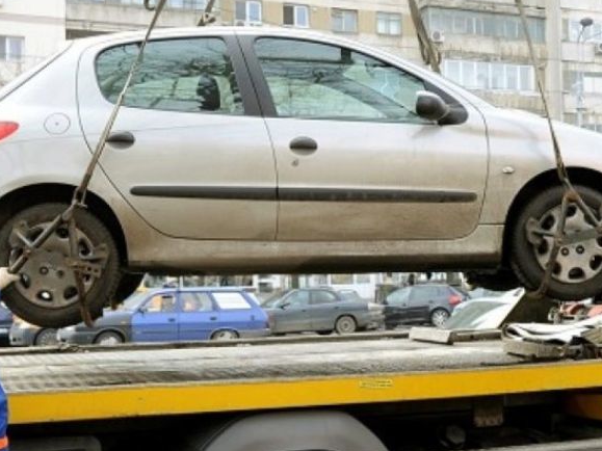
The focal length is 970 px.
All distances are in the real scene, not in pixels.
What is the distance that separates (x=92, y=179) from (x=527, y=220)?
7.58 feet

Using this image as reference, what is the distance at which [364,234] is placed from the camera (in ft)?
16.2

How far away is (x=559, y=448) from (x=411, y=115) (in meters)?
1.84

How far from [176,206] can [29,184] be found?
701 mm

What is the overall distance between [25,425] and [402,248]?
2077mm

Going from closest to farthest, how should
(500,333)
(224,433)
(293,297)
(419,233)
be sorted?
1. (224,433)
2. (419,233)
3. (500,333)
4. (293,297)

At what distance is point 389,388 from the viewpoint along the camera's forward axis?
14.7 feet

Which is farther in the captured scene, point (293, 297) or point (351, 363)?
point (293, 297)

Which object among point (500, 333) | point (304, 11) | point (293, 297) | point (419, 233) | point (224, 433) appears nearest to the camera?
point (224, 433)

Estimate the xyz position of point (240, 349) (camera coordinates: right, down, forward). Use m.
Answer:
(-0.38, 0.78, 6.06)

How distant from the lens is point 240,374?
4.59 metres

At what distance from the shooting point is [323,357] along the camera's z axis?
552cm

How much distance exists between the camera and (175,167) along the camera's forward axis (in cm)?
466

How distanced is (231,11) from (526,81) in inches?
502

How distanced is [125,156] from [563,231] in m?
2.33

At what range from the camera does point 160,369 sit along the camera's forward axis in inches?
193

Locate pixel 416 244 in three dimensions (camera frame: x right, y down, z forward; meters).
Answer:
(0.60, 0.10, 5.06)

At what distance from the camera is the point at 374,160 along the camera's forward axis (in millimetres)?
4924

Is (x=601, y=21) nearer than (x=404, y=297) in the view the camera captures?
No

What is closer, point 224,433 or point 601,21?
point 224,433

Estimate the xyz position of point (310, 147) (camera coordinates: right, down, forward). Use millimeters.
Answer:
(45, -391, 4834)

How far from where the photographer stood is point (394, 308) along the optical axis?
25.5 m

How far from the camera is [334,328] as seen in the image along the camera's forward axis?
2329 centimetres
